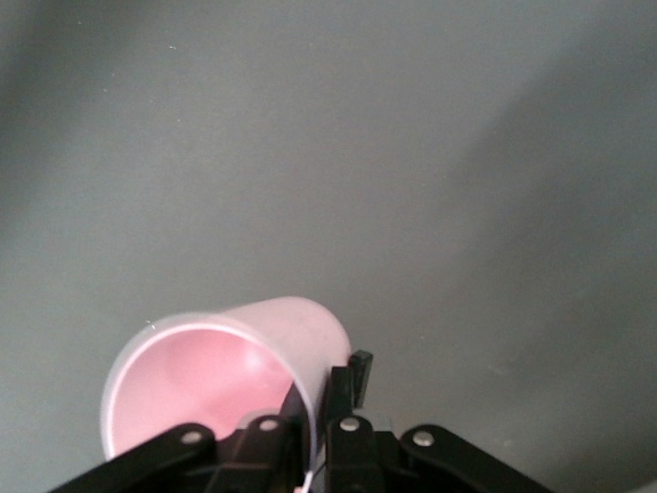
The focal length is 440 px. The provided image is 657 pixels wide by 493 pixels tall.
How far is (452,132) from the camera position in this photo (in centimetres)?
51.4

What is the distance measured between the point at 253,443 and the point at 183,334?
0.081 meters

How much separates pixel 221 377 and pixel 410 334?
0.469 m

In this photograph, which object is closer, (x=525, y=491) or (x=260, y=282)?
(x=525, y=491)

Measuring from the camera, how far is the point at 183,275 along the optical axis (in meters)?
0.632

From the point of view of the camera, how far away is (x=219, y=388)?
7.57 inches

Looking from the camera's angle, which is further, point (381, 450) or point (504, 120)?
point (504, 120)

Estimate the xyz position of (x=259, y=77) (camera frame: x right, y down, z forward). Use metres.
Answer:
(-0.080, -0.197, 0.514)

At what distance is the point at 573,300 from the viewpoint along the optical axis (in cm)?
57.8

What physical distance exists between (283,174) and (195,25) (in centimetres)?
19.3

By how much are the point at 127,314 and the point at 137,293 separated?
43 millimetres

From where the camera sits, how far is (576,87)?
47.8cm

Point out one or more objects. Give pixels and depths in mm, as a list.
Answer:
- cup [204,379]: 187 mm

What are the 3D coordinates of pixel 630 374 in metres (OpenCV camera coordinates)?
(0.429, 0.183, 0.609)

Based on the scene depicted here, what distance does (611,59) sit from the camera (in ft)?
1.519

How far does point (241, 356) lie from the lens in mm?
207

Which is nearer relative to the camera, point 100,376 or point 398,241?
point 398,241

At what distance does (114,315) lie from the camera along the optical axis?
67.3cm
